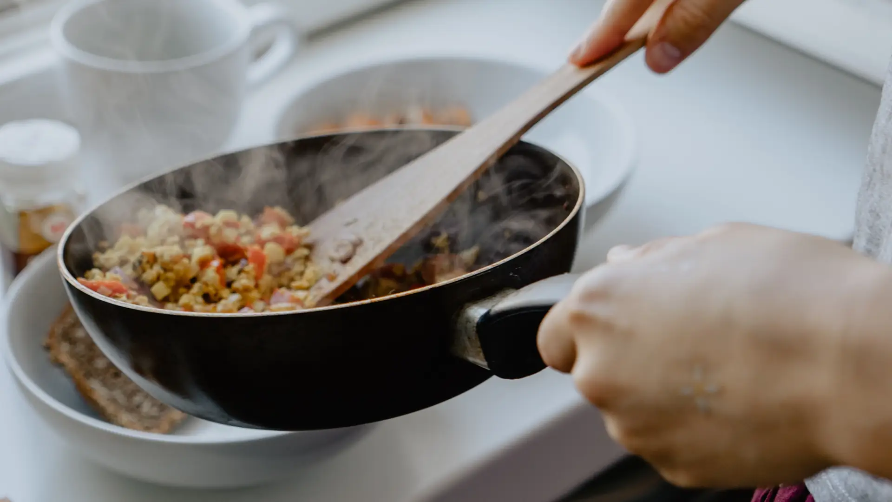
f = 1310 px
The white bowl rim at (500, 60) sits 33.3 inches from the camera.
The depth of the white plate at (482, 96) is 33.6 inches.
The slice of brown bread at (106, 380) appears at a camera distance of 25.5 inches.
